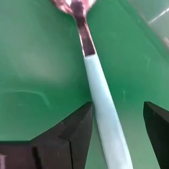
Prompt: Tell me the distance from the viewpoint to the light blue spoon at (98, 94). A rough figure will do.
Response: 11cm or so.

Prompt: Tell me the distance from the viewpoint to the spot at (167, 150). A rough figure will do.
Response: 7cm or so.

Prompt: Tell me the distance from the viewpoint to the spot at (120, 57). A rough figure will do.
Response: 12cm or so.

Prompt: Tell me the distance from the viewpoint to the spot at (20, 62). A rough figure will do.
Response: 12cm or so.

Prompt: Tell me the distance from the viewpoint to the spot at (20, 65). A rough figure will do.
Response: 12cm or so.

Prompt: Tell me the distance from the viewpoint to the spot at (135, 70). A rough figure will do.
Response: 12cm or so.

